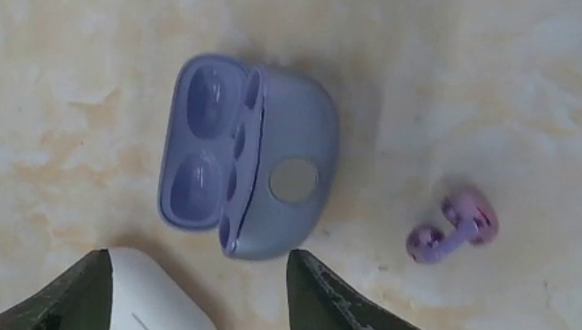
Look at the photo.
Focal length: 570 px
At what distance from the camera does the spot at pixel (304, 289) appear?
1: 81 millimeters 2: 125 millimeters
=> 2
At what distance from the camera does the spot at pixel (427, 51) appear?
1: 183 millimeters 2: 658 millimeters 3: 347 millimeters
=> 1
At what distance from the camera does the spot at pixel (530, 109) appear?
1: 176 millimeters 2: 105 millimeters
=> 1
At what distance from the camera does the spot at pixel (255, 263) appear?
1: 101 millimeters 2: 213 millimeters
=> 2
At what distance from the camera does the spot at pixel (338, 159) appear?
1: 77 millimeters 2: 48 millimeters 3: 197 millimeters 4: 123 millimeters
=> 3
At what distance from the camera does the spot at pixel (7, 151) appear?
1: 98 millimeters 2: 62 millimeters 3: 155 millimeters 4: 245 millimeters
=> 4
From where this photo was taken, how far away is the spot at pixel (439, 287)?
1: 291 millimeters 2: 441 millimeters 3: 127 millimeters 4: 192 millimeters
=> 4
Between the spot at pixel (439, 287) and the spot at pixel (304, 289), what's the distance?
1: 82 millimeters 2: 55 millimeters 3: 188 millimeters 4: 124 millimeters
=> 1
